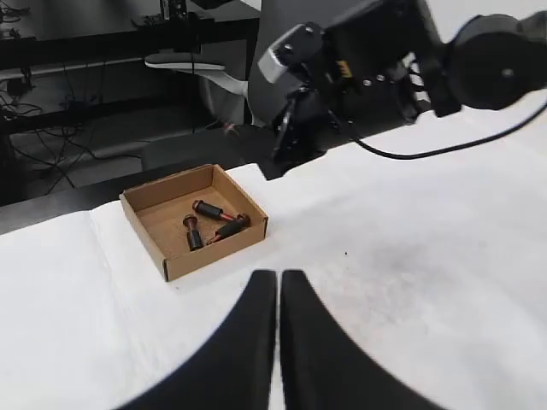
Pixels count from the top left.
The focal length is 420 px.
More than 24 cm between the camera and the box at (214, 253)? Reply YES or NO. YES
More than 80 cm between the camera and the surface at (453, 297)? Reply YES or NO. NO
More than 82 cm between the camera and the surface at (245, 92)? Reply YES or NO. YES
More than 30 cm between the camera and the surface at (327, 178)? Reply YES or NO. YES
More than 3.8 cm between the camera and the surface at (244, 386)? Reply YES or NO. YES
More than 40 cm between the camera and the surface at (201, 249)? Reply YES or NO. YES
